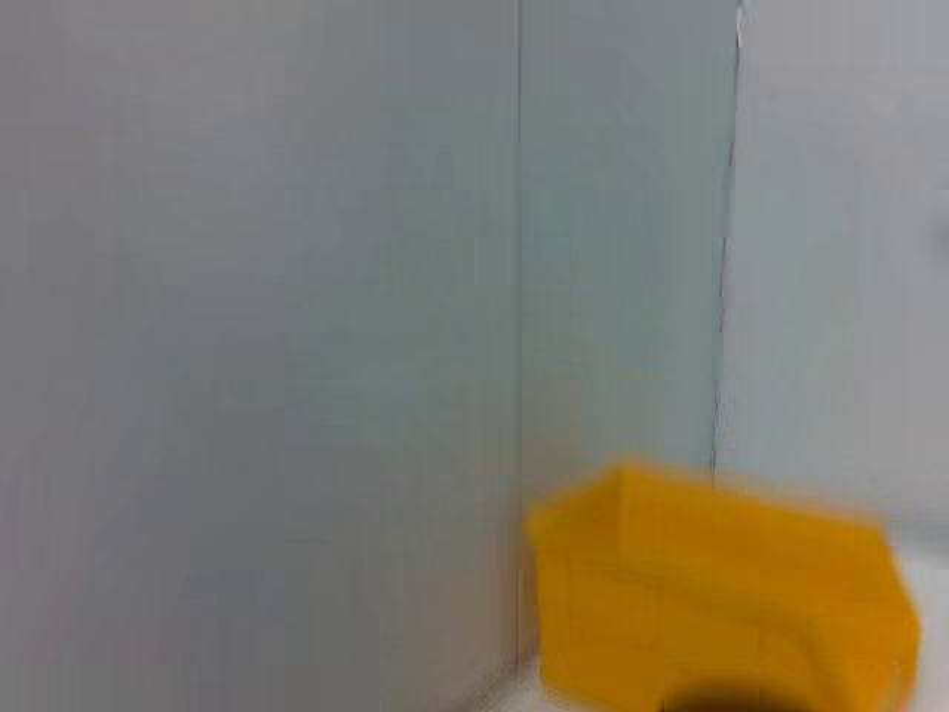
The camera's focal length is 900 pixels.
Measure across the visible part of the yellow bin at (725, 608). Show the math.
Actual span ≈ 23.7 cm
Opposite edges: (537, 588), (906, 588)
Apparent span = 906 - 537 = 369 px
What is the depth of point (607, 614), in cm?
57.9
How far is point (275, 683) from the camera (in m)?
0.45
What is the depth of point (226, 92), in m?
0.38
